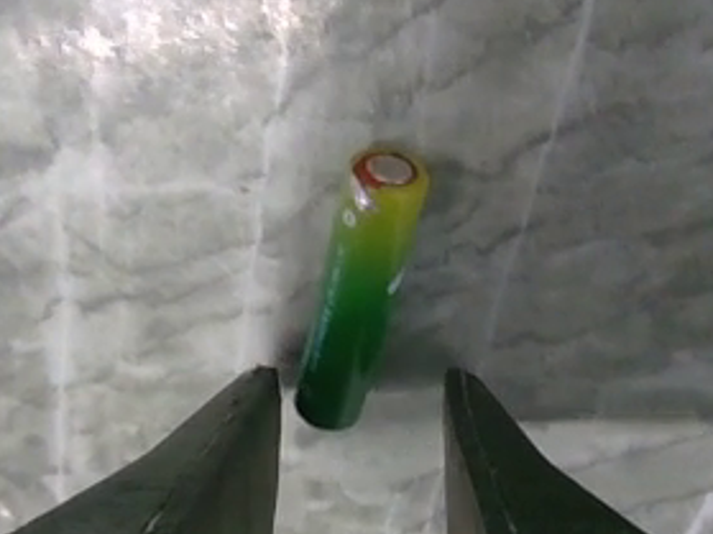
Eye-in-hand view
> Report the depth value at the spot at pixel x=489, y=6. I need it in cm.
about 11.4 cm
> Tell me the distance from the viewpoint to the spot at pixel x=129, y=221. I need it in cm.
about 14.3 cm
> Estimate the camera's range to the spot at pixel x=29, y=358. I need it in cm.
about 16.4 cm
> How far off is the spot at pixel x=31, y=259 from whoever took this picture? I need it in cm.
about 15.1 cm
> What's the z-distance of the spot at pixel x=430, y=34 from the camera? I need it in cm.
about 11.8 cm
> Roughly how far is the spot at pixel x=31, y=259 from the spot at pixel x=29, y=358 in the actual scene? I need it in cm.
about 2.1 cm
